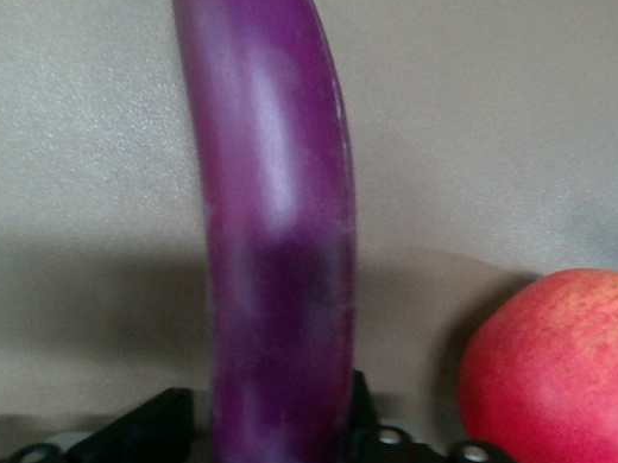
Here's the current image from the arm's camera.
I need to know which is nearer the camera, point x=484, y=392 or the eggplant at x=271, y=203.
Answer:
eggplant at x=271, y=203
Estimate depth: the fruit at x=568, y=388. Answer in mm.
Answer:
118
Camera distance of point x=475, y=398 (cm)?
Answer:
13.6
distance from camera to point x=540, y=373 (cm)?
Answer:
12.3
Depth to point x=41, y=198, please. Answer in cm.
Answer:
12.6
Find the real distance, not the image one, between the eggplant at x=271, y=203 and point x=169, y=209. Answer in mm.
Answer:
47
